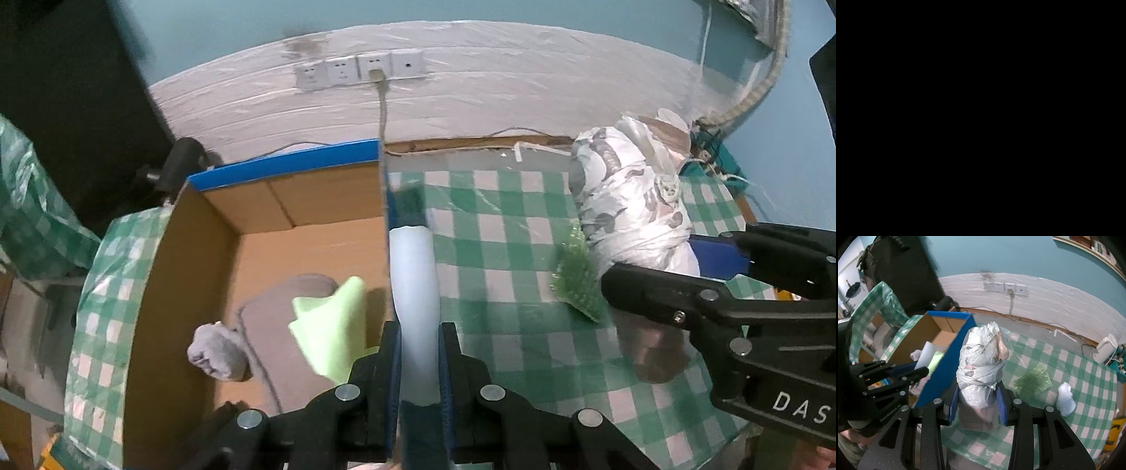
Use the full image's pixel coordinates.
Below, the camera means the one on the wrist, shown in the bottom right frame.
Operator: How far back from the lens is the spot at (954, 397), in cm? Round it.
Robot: I'd say 8 centimetres.
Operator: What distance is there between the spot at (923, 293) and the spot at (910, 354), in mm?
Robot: Roughly 758 millimetres.
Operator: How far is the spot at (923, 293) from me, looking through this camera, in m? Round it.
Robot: Maybe 0.82 metres.
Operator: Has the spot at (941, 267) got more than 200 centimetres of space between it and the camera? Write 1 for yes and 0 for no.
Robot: 0
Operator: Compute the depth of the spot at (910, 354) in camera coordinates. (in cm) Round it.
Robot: The depth is 36 centimetres.
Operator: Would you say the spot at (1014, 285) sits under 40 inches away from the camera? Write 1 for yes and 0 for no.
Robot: 1
